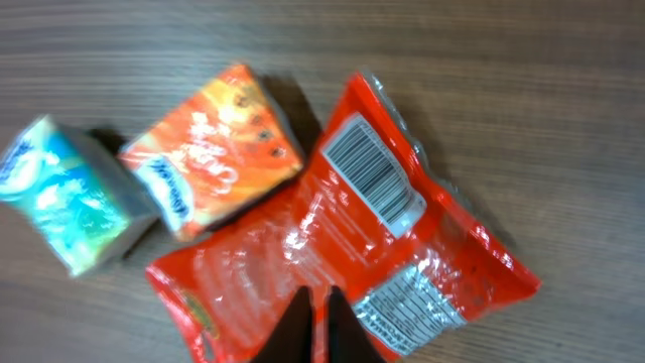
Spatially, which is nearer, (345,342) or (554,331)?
(345,342)

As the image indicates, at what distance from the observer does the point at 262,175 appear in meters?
0.14

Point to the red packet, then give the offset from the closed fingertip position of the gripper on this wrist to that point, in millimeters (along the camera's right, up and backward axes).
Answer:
(423,253), offset (39, 7, -27)

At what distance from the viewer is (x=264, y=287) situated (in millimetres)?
136

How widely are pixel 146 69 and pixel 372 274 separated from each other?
0.16 m

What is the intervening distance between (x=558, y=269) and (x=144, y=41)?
22.9 centimetres

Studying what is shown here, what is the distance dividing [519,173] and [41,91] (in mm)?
260

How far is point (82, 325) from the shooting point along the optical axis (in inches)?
8.01

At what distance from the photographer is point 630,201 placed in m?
0.13

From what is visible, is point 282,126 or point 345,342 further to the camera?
point 282,126

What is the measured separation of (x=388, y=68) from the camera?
147 millimetres

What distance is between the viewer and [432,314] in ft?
0.41

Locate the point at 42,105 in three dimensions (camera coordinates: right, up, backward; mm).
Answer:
(-164, 44, -192)

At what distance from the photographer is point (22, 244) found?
0.679 ft

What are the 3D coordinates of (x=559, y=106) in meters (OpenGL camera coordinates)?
(0.099, 0.031, -0.134)

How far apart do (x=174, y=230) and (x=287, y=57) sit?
98mm

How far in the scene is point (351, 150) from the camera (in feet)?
0.40

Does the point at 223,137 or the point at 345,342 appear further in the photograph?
the point at 223,137
